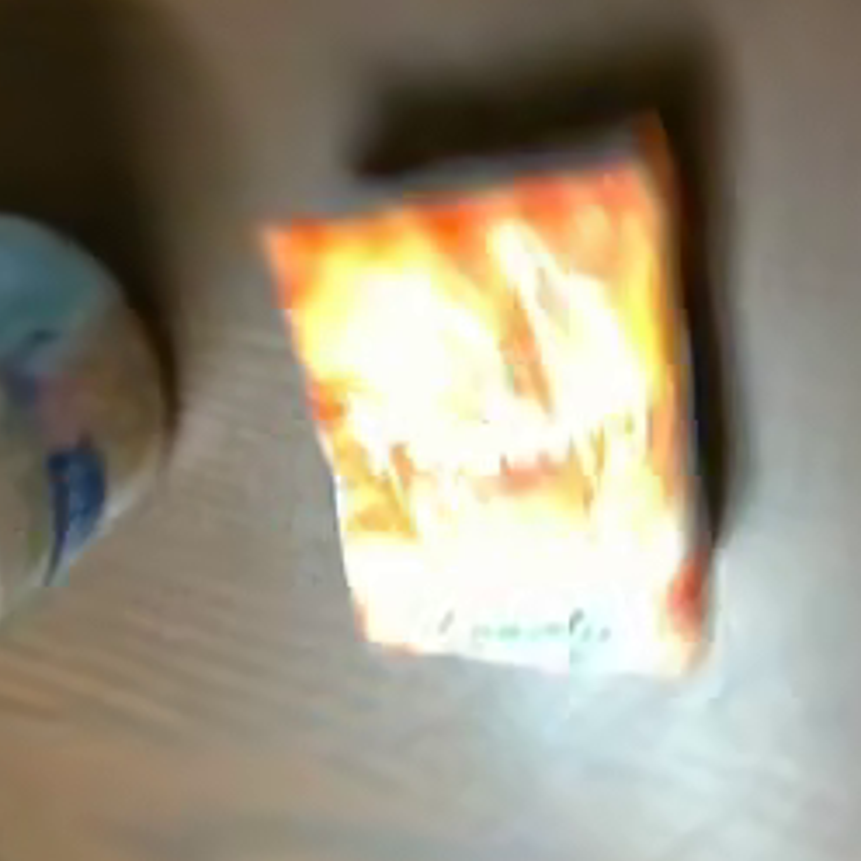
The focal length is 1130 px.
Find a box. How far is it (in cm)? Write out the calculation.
Pixel: (519, 418)
Endpoints: (334, 480), (691, 393)
Span in the image = √((691 - 334)² + (480 - 393)²) = 367 px
Physical span ≈ 5.2 cm
Depth = focal length × physical span / span in the image = 1130 × 5.2 / 367 = 16.0 cm
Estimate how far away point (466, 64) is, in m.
0.162
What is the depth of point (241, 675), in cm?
23.9
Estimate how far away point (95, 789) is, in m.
0.280
